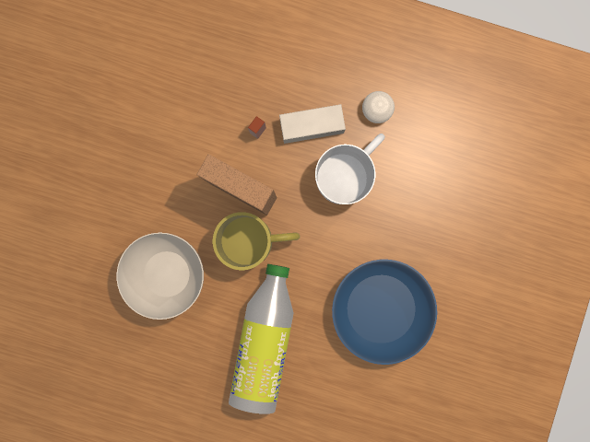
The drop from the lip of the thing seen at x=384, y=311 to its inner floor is 4 centimetres.
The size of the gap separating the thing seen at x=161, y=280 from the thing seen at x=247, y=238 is 2 centimetres.
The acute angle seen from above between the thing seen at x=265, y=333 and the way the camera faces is 12°.
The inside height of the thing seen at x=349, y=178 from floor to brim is 7 centimetres.
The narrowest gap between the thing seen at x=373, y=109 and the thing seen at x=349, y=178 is 2 centimetres.
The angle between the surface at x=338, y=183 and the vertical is 90°.
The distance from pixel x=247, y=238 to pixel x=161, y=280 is 13 centimetres.
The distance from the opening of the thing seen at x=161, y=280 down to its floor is 5 centimetres.
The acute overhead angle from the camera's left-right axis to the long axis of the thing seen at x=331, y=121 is 10°.
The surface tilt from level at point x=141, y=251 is 55°.
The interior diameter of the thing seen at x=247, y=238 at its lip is 7 centimetres.
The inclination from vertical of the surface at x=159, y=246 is 41°.
